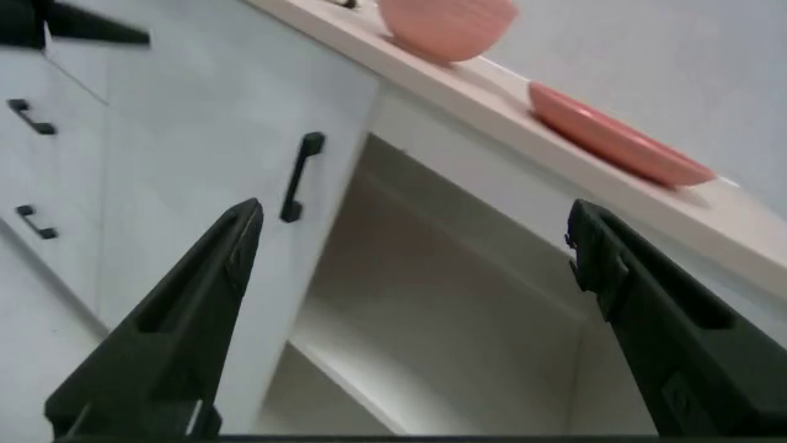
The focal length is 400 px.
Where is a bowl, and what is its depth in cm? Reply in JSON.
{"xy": [445, 22], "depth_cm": 33.5}
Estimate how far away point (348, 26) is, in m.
0.341
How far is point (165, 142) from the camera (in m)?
0.518
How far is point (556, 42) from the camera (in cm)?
76.2
